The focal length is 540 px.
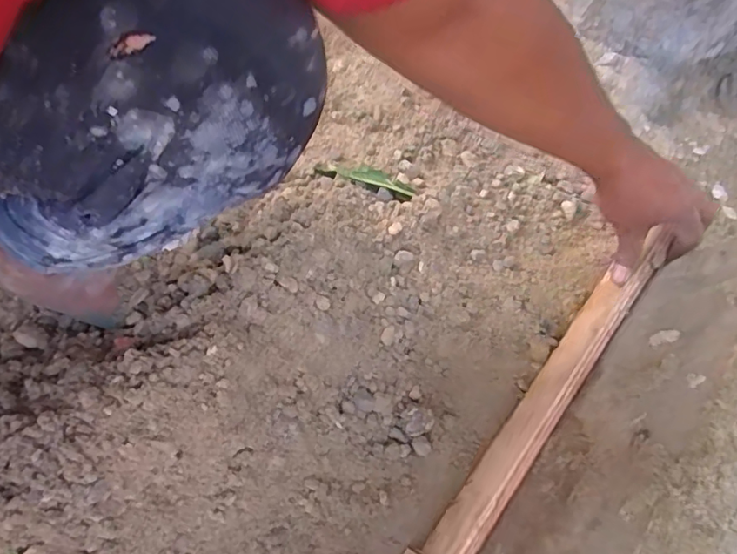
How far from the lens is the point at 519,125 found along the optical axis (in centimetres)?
39.0

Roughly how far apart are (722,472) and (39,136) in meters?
0.401

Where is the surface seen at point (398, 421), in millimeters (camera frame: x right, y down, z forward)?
(30, 148, 545)

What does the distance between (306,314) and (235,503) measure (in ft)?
0.590

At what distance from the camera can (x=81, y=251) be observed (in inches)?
11.55

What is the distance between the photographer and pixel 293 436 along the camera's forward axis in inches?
18.99

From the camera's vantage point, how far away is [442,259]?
0.597 metres

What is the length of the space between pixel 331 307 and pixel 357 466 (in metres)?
0.158

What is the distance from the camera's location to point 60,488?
16.34 inches

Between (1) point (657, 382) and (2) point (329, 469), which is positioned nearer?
(1) point (657, 382)

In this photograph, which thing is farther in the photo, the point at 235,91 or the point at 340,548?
the point at 340,548

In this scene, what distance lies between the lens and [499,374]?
58.4cm

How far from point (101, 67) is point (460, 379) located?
464 mm

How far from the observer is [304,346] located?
516mm

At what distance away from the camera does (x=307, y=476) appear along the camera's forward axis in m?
0.495

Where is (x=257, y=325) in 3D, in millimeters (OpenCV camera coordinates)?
(-101, 45, 491)

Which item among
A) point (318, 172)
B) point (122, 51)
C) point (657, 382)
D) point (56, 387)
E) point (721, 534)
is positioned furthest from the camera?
point (318, 172)

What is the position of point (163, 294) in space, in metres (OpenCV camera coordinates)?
(-0.201, 0.018, 0.527)

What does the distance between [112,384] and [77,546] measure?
131 mm

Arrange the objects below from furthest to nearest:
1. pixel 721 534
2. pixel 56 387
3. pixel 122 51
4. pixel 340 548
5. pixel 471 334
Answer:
pixel 471 334 > pixel 340 548 > pixel 56 387 > pixel 721 534 > pixel 122 51

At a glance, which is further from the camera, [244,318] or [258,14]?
[244,318]

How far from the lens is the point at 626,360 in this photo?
18.48 inches

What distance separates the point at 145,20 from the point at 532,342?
504 mm
